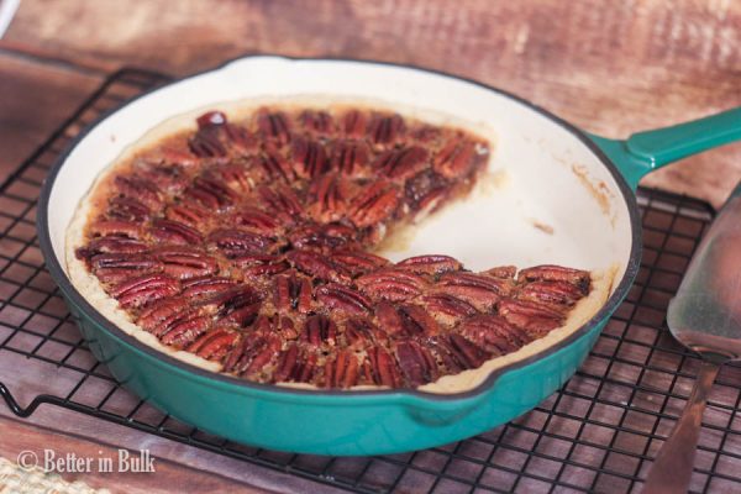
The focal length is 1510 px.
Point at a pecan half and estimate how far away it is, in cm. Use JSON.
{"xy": [493, 334], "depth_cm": 63.8}
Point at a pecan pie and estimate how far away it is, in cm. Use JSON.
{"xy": [308, 251], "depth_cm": 68.5}
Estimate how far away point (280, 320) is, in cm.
64.2
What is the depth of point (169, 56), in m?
0.900
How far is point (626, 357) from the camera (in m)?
0.692
